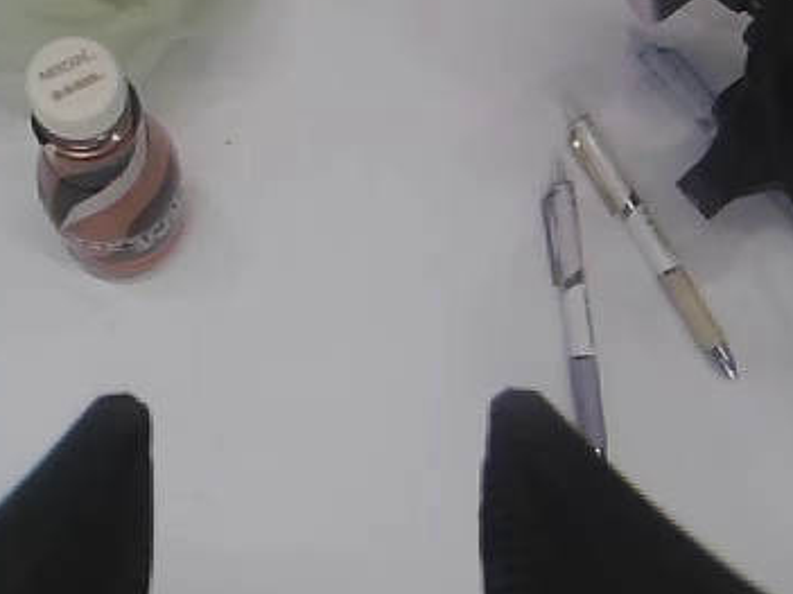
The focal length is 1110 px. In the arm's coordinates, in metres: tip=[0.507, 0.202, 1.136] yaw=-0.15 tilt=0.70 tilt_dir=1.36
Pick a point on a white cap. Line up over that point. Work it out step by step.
White cap: pixel (73, 80)
Where the gripper would land: (262, 540)
Gap right in the image ≈ -0.067 m
Gap up in the image ≈ 0.140 m
Image right, in the arm's axes = (cos(yaw), sin(yaw)) = (cos(-0.15), sin(-0.15)) = (0.989, -0.149)
Image up, in the arm's axes = (-sin(yaw), cos(yaw)) = (0.149, 0.989)
Move = gap right × image right + gap up × image up = -0.067 × (0.989, -0.149) + 0.140 × (0.149, 0.989) = (-0.045, 0.148) m
New position = tip + move = (0.507, 0.202) + (-0.045, 0.148) = (0.462, 0.350) m
Length of the move = √((-0.045)² + 0.148²) = 0.155 m
Lined up before moving (within 0.02 m)? 0.155 ≥ 0.02, so no
